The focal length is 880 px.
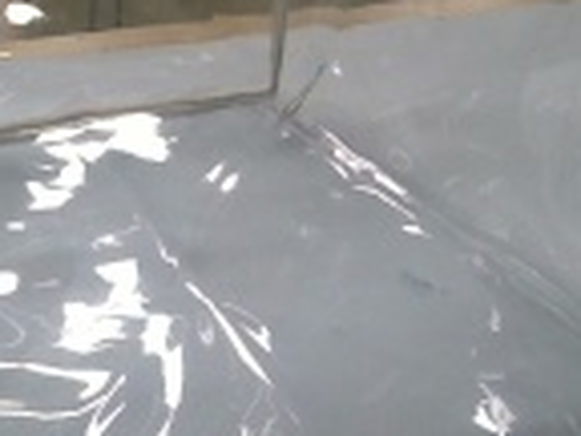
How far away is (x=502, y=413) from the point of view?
0.236m

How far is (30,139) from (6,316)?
4.89 inches

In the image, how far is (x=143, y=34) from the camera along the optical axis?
0.459 metres

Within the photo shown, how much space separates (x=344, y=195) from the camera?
33.2 centimetres

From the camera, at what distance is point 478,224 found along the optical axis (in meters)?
0.324

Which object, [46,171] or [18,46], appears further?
[18,46]

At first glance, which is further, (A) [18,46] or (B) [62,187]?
(A) [18,46]

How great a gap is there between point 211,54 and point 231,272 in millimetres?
205

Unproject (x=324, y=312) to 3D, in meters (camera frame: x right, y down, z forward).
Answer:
(0.009, 0.028, 0.265)

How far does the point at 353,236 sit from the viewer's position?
0.307 m

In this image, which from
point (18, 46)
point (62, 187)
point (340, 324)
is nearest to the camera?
point (340, 324)

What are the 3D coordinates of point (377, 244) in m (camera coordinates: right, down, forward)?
(0.027, 0.009, 0.303)

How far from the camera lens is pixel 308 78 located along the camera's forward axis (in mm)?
443

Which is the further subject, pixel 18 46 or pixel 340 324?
pixel 18 46

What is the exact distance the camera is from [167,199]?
0.315 metres

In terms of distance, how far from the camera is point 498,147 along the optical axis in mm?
386

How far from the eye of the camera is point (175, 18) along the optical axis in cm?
46.7

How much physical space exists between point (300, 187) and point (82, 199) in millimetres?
81

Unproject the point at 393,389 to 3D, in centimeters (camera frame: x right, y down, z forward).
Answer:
(2.6, 4.5, 23.9)

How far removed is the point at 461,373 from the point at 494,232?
84 mm

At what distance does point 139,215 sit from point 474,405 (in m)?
0.128

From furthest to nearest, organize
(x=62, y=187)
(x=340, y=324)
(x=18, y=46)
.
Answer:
(x=18, y=46), (x=62, y=187), (x=340, y=324)

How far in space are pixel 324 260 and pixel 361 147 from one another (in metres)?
0.097
